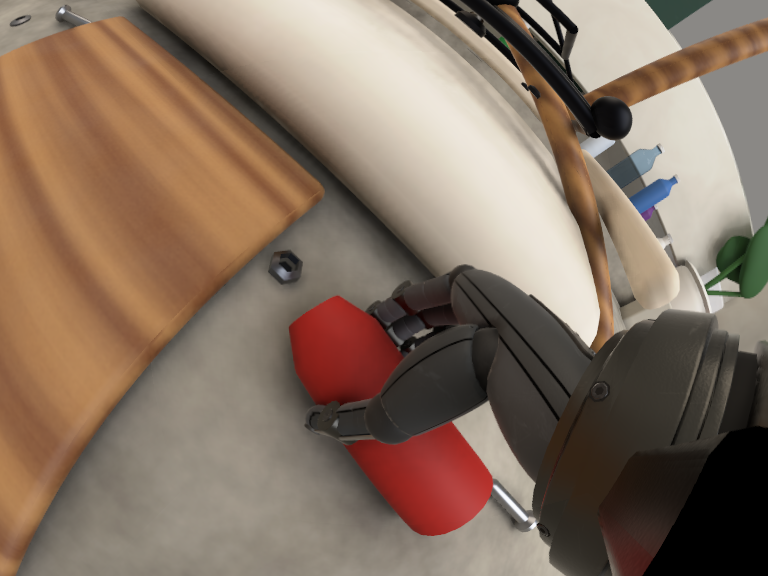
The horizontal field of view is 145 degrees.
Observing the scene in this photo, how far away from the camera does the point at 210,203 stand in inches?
5.63

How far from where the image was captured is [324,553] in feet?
0.37

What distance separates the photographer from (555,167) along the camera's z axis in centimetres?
48.3

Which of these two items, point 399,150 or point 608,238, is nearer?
point 399,150

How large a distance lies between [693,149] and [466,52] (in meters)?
1.22

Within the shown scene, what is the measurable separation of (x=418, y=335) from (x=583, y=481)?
0.627ft

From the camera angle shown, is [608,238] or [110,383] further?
[608,238]

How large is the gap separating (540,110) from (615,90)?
18.7 cm

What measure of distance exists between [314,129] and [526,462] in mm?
216

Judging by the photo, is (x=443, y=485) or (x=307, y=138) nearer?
(x=443, y=485)

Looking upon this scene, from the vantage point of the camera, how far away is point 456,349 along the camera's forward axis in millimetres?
78

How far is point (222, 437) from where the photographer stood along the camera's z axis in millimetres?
116

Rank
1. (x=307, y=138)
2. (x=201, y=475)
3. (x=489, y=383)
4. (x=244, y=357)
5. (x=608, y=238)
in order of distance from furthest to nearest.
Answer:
(x=608, y=238) > (x=307, y=138) > (x=244, y=357) > (x=201, y=475) > (x=489, y=383)

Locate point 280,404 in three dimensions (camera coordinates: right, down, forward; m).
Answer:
(-0.053, 0.060, 0.141)

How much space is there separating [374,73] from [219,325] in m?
0.18

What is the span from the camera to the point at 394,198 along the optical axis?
0.20 m

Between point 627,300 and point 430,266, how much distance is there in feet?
4.49

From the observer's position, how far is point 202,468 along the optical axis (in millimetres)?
103

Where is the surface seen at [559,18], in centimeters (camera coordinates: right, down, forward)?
(19.8, -30.4, 20.2)

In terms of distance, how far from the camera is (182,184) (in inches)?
5.33

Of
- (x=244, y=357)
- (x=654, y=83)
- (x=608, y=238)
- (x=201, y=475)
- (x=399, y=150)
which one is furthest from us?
(x=608, y=238)

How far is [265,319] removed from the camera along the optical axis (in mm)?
157

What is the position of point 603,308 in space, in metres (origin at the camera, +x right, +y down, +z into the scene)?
(0.279, 0.026, 0.314)
